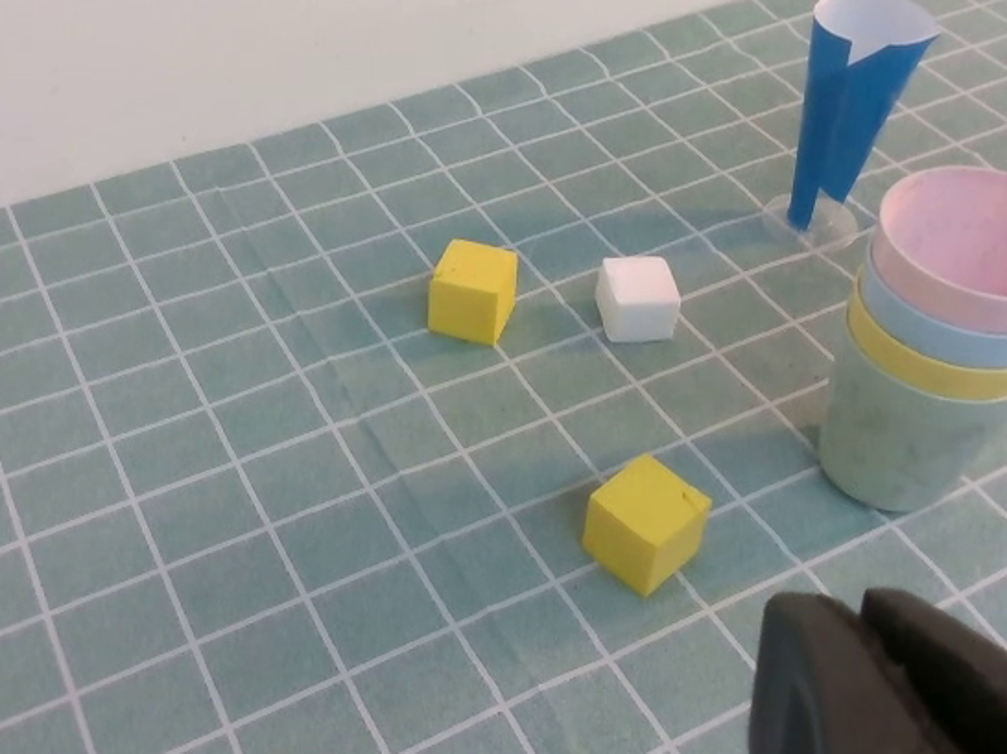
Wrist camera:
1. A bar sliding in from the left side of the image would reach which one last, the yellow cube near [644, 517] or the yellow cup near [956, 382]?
The yellow cup.
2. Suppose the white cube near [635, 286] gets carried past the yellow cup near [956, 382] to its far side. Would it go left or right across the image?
Right.
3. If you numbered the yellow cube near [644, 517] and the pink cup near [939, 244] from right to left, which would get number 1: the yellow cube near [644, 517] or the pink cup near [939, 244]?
The pink cup.
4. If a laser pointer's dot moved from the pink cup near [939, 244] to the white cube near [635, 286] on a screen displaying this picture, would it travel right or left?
Left.
